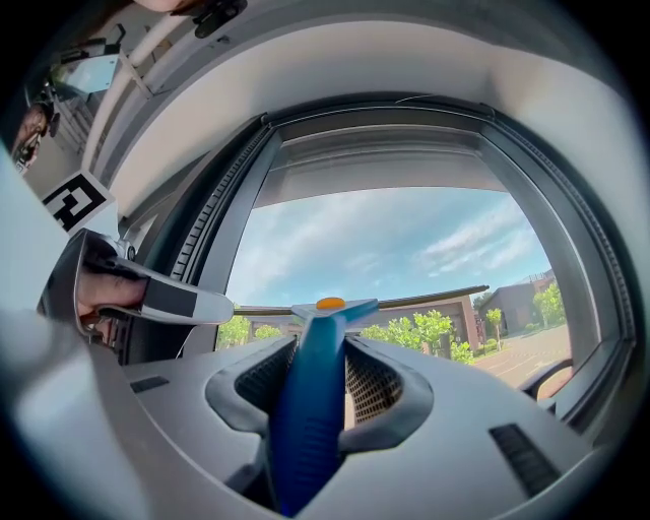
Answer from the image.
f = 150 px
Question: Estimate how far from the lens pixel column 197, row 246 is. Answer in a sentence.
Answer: In camera coordinates, pixel column 197, row 246 has a depth of 18.9 cm.

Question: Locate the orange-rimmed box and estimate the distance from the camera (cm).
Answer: This image doesn't seem to have an orange-rimmed box in it.

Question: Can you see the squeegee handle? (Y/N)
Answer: Y

